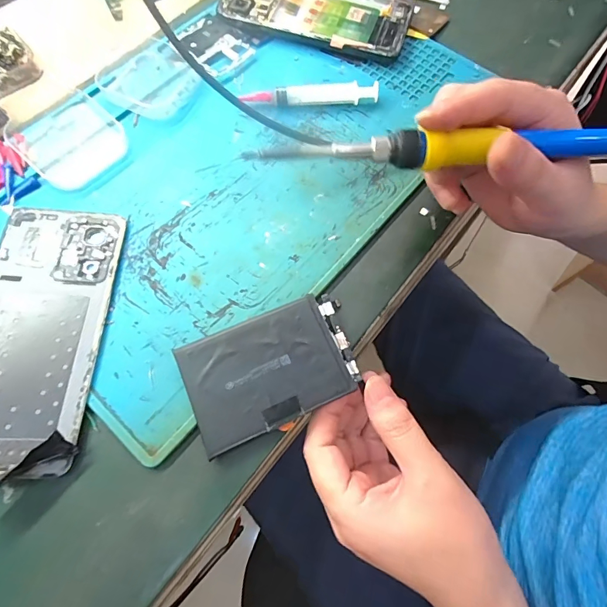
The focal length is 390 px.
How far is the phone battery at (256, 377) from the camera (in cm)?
22.3
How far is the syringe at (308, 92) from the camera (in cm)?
29.9
